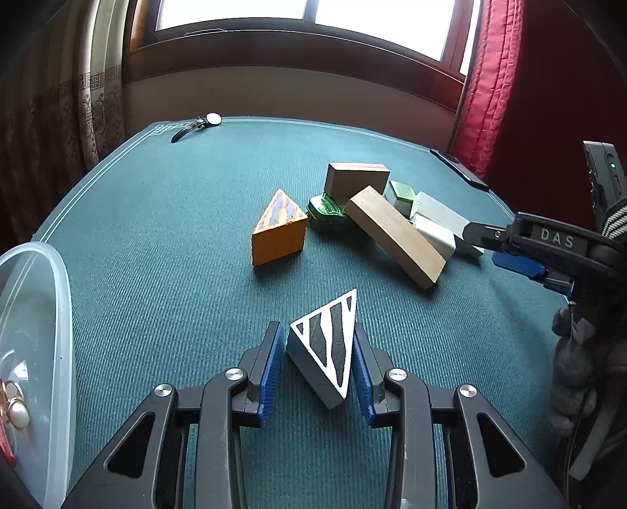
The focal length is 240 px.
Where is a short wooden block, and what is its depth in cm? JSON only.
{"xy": [279, 230], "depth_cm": 15.1}
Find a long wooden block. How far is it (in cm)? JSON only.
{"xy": [368, 209], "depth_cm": 17.5}
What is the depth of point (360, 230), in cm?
20.8
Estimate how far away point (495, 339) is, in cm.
15.2
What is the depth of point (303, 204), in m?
0.220
